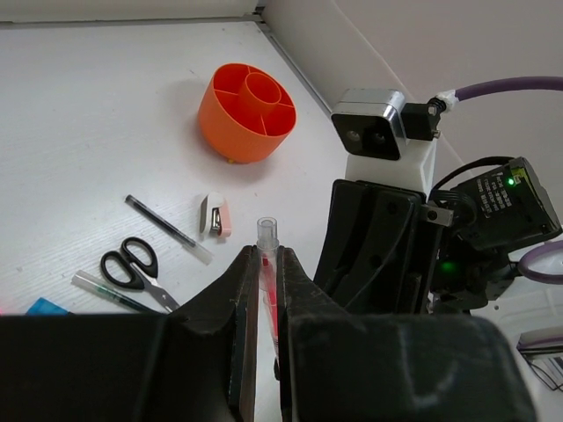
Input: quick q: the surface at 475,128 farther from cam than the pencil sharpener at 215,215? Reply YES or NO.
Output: YES.
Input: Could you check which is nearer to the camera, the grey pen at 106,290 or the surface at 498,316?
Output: The grey pen at 106,290.
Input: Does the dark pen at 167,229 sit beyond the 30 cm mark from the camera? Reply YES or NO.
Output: YES.
